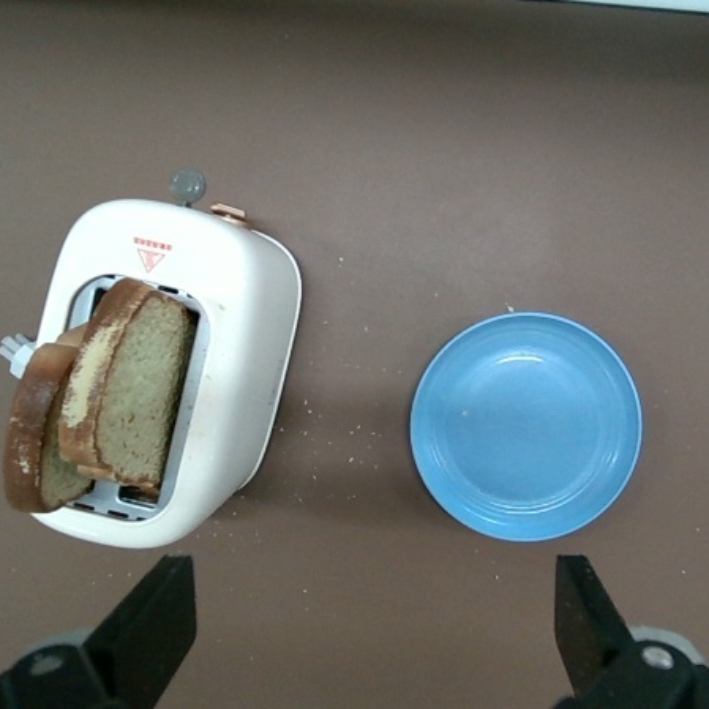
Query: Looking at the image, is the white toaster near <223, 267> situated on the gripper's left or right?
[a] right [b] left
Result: b
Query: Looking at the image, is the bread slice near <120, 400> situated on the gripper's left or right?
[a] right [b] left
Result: b
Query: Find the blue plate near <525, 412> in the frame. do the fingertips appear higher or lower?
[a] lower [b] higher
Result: a
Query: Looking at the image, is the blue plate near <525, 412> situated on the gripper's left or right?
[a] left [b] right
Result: b
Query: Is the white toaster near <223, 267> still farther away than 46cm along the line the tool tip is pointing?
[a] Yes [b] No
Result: b
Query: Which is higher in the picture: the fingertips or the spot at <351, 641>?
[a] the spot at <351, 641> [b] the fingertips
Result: b
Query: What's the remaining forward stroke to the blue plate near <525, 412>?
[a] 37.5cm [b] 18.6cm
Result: a
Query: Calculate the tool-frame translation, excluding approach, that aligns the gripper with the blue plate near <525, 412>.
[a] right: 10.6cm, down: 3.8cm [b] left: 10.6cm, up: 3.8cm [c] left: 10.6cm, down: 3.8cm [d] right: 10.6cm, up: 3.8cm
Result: a
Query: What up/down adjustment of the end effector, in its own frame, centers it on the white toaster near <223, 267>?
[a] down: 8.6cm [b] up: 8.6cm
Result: b
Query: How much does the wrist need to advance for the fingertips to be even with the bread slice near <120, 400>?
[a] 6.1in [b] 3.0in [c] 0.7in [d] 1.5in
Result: a
